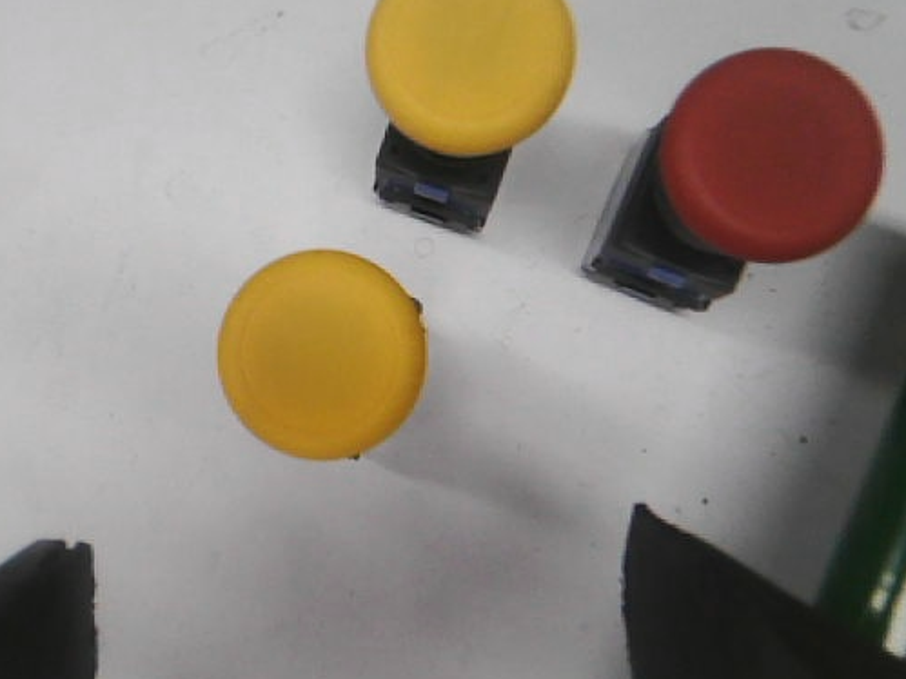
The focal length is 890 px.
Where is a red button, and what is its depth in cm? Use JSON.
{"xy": [774, 147], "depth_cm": 15.7}
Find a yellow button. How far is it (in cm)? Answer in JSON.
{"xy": [322, 336], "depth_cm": 16.0}
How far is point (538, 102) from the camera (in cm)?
16.1
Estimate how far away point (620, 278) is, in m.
0.22
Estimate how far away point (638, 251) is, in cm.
19.4
